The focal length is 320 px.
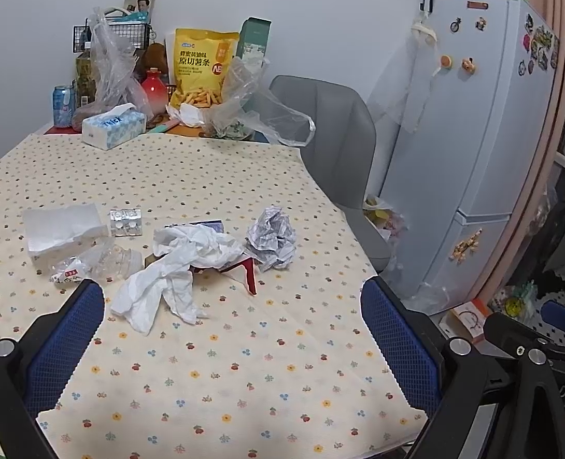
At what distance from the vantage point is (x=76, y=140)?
0.610 meters

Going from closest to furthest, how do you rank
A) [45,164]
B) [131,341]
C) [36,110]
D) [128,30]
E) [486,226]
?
[131,341] < [45,164] < [128,30] < [36,110] < [486,226]

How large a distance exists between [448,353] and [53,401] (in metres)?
0.109

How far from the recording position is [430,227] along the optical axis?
126.9 cm

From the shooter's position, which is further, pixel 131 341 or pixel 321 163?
pixel 321 163

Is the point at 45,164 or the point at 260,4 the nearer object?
the point at 45,164

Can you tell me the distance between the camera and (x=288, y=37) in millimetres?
1064

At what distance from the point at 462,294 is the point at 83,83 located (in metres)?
1.832

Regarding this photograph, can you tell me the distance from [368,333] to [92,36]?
92.8 centimetres

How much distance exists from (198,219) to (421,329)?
0.408m

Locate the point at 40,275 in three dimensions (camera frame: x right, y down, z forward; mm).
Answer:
(-271, 63, 285)

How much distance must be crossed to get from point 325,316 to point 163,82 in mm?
921

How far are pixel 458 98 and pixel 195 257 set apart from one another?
3.953ft

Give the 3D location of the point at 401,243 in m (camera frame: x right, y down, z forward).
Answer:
(0.560, 0.076, 1.426)

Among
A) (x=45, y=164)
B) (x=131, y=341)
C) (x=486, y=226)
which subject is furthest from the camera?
(x=486, y=226)

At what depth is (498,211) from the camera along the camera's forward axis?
1167 millimetres

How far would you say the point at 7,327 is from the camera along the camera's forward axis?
8.48 inches

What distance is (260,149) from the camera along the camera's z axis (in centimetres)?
76.4

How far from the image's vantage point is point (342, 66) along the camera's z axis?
46.70 inches

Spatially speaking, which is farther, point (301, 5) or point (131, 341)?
point (301, 5)

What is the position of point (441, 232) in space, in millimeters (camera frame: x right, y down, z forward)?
(665, 28, 1209)

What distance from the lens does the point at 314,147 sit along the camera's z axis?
121.0 centimetres

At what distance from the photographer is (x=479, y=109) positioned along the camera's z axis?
959mm
